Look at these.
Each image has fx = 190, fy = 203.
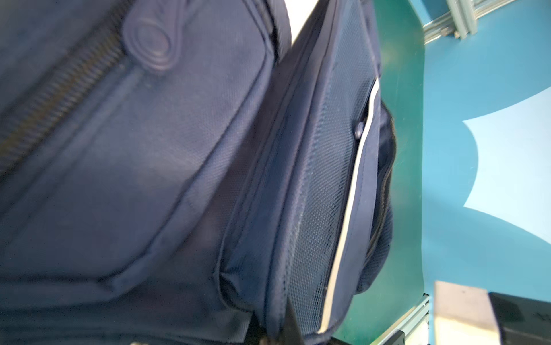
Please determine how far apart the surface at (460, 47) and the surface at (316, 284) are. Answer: Around 641 millimeters
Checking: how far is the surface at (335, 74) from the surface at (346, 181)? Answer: Around 66 millimeters
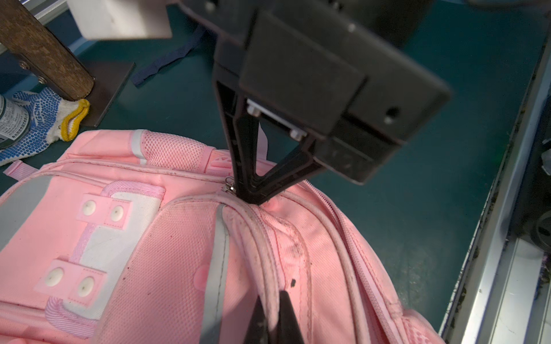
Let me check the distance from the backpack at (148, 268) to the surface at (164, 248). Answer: Around 16 millimeters
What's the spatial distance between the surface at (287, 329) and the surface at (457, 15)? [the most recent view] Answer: Around 464 millimeters
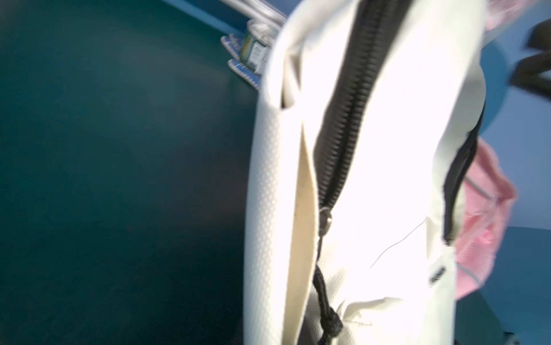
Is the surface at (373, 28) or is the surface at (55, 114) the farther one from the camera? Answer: The surface at (55, 114)
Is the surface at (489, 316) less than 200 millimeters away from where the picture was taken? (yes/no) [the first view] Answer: Yes
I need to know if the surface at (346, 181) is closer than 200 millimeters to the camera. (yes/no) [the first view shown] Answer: Yes
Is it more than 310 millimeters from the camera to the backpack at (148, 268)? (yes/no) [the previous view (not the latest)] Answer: No
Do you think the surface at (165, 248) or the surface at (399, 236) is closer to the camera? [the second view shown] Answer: The surface at (165, 248)
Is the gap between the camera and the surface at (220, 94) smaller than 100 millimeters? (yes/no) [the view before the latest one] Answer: Yes
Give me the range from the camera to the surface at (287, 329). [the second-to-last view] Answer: Around 68 millimeters
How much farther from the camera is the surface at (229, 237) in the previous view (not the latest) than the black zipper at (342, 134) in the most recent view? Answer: 60 millimeters
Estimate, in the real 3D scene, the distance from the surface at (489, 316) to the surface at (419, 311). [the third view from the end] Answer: Around 508 millimeters
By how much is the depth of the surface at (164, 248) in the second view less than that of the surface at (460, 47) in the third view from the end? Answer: 314 millimeters
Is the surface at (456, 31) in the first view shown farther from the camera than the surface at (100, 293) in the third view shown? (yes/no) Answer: Yes
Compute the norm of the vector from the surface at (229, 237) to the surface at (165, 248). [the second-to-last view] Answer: Around 53 millimeters
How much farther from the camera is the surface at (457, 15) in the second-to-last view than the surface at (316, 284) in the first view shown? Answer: 170 millimeters
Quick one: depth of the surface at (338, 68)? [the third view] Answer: Around 63 millimeters
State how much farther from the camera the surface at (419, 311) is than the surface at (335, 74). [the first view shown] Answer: Around 348 millimeters
